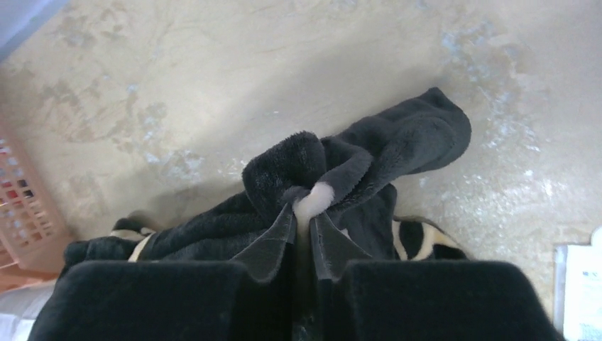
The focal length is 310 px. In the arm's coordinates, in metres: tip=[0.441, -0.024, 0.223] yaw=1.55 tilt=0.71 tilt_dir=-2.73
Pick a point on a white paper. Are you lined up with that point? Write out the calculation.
White paper: pixel (578, 284)
Where the gripper would land if lowered vertically: (369, 142)
Gap right in the picture ≈ 0.219 m
Gap up in the picture ≈ -0.134 m
Picture right, in the arm's axes = (cos(yaw), sin(yaw)) = (cos(1.55), sin(1.55)) = (0.021, 1.000)
Picture up, in the arm's axes = (-sin(yaw), cos(yaw)) = (-1.000, 0.021)
Move = gap right * picture right + gap up * picture up = 0.219 * (0.021, 1.000) + (-0.134) * (-1.000, 0.021) = (0.139, 0.216) m
Target = tip + move = (0.441, -0.024) + (0.139, 0.216) = (0.580, 0.192) m
Length of the move = sqrt(0.139^2 + 0.216^2) = 0.257 m
Lined up (within 0.02 m)? 0.257 >= 0.02, so no
